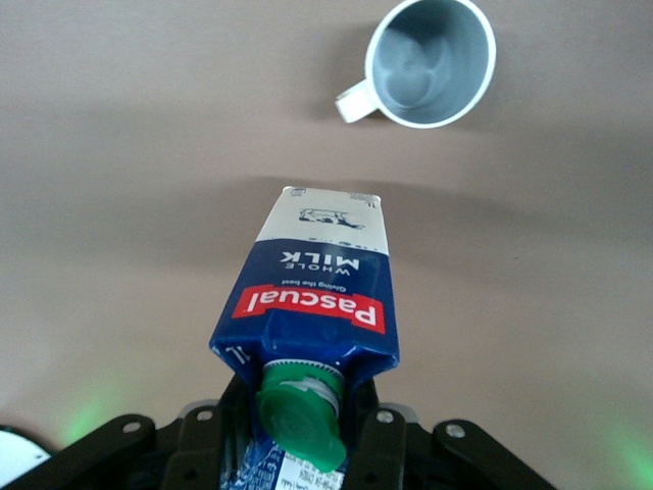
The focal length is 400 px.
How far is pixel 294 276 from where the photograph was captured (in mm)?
166

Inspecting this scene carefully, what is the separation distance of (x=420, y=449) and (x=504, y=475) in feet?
0.079

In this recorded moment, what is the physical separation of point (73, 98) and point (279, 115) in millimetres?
194

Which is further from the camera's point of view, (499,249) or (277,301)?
(499,249)

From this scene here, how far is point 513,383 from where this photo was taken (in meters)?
0.489

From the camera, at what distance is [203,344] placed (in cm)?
48.5

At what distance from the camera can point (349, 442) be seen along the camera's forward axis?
138 millimetres

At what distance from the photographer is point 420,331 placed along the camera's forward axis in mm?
462

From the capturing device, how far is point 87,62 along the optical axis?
355 mm

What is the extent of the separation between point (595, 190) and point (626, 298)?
0.140 m

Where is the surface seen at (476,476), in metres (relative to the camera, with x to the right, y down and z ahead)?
(0.035, 0.054, 0.093)

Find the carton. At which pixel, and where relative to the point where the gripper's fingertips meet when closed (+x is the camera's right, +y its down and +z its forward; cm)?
(311, 296), offset (0.3, -4.4, -1.0)

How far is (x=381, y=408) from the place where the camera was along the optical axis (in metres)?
0.122

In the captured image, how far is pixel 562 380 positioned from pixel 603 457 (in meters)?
0.162

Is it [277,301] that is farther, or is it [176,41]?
[176,41]

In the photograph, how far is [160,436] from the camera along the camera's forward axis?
0.114m

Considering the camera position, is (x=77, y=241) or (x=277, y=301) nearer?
(x=277, y=301)

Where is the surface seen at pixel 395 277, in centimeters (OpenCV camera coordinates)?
(7.2, 3.0, 43.3)
